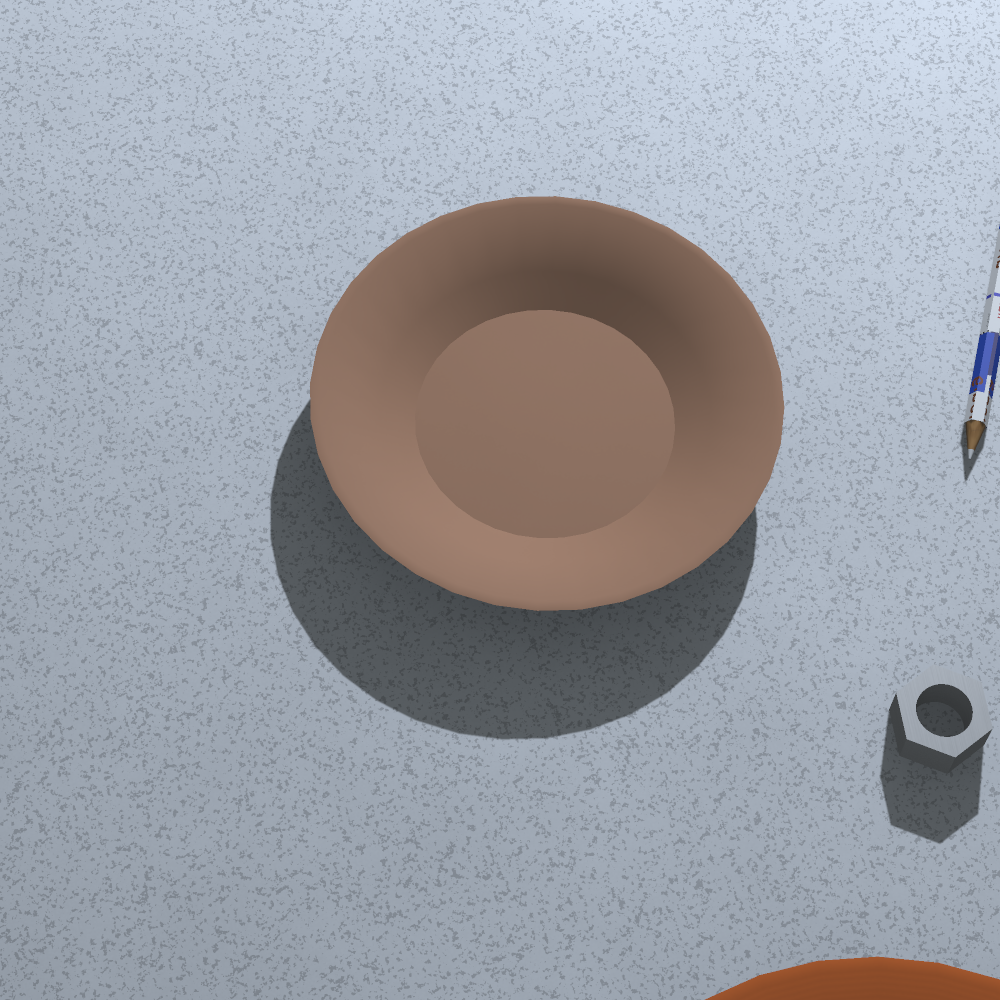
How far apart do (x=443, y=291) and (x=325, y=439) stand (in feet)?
0.227

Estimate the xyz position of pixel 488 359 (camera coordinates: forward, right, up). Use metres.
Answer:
(0.814, -0.004, 0.044)

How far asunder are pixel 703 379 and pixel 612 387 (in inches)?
1.13

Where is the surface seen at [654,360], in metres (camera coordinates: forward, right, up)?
(0.815, 0.049, 0.044)

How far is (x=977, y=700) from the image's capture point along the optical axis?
29.73 inches

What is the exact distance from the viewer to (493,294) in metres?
0.821

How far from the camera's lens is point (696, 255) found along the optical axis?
0.814 meters

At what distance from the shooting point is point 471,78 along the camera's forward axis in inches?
34.18

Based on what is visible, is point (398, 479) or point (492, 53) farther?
point (492, 53)

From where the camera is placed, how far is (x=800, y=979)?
2.329 ft

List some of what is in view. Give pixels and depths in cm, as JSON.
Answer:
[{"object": "plate", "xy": [546, 403], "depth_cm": 80.8}]

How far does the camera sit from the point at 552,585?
0.765 metres

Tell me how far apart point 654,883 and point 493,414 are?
0.158 meters

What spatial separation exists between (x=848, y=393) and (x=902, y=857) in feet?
0.505

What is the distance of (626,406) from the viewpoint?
80.8cm

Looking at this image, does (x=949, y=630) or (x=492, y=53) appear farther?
(x=492, y=53)

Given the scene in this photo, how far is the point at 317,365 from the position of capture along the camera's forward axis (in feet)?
2.600

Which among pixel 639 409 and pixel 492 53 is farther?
pixel 492 53
